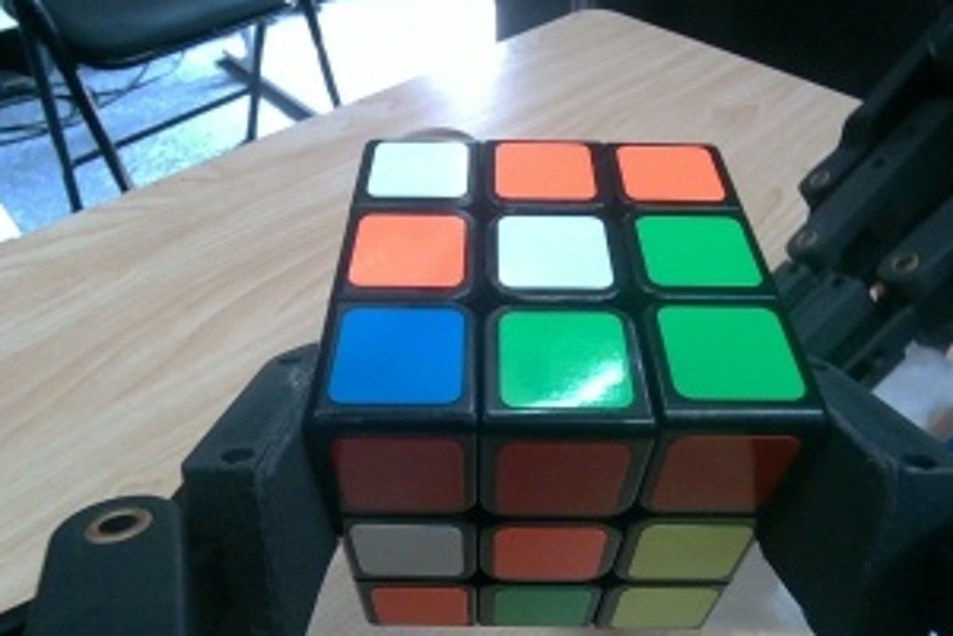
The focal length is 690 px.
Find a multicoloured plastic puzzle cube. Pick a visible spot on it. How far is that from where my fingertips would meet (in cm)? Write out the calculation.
Where the fingertips would meet: pixel (538, 415), depth: about 11.4 cm
Multicoloured plastic puzzle cube: pixel (567, 418), depth: about 6.5 cm
Ahead = object depth - fingertip depth = 6.5 - 11.4 = -4.9 cm
Right of the fingertips: about -0.1 cm
Down from the fingertips: about -0.3 cm
Straight-line distance = sqrt(ahead^2 + right^2 + down^2) = sqrt((-4.9)^2 + (-0.1)^2 + (-0.3)^2) = 4.9 cm
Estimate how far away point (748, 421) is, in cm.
6.6
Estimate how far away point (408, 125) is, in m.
0.435
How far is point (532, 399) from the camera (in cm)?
6.6
